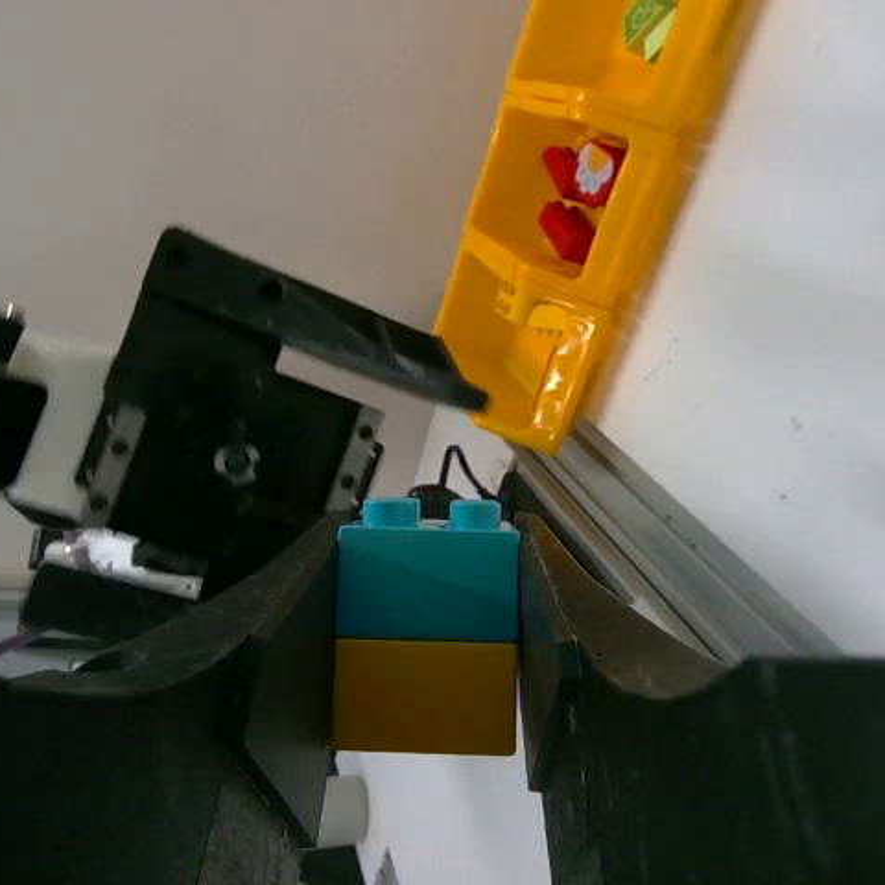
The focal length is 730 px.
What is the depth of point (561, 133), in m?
0.607
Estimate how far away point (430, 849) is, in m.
0.728
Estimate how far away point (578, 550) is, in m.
0.543
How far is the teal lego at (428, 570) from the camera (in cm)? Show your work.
Actual size ≈ 2.0 cm
Opposite edges: (427, 638), (429, 522)
Apparent size = √((429 − 427)² + (638 − 522)²) = 116 px
Distance from the camera = focal length × actual size / apparent size = 730 × 2.0 / 116 = 12.6 cm
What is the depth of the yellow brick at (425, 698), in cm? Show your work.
Actual size ≈ 1.9 cm
Opposite edges: (424, 751), (427, 642)
Apparent size = √((427 − 424)² + (751 − 642)²) = 109 px
Distance from the camera = focal length × actual size / apparent size = 730 × 1.9 / 109 = 12.7 cm
